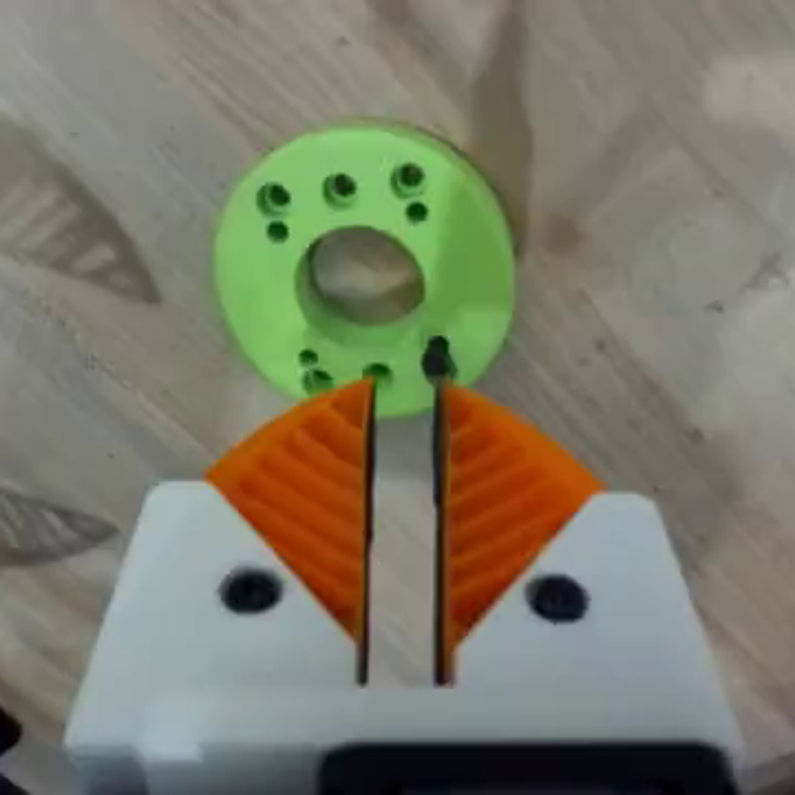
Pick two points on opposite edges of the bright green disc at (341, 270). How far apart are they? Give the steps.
Real size ≈ 8.6 cm
Edges: (215, 270), (513, 270)
Size in pixels = 513 − 215 = 298 px
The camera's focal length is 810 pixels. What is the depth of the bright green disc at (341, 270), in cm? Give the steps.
Depth = focal length × real size ÷ size in pixels = 810 × 8.6 ÷ 298 = 23.4 cm
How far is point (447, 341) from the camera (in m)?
0.24
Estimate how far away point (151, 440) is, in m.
0.29
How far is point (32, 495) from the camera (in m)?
0.31
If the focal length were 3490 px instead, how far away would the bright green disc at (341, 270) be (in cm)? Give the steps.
Depth = focal length × real size ÷ size in pixels = 3490 × 8.6 ÷ 298 = 100.7 cm
